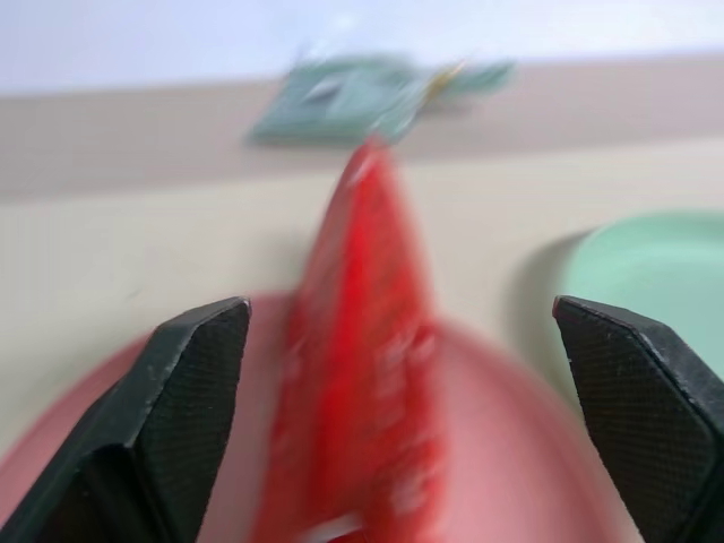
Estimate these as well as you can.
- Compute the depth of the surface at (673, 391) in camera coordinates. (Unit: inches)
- 2.5 inches
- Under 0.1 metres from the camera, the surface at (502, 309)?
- No
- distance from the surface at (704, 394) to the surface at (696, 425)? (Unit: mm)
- 5 millimetres
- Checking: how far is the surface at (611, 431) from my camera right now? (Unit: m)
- 0.077 metres
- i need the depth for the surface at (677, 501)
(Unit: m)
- 0.062 metres
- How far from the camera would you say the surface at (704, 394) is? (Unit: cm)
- 6.2 centimetres
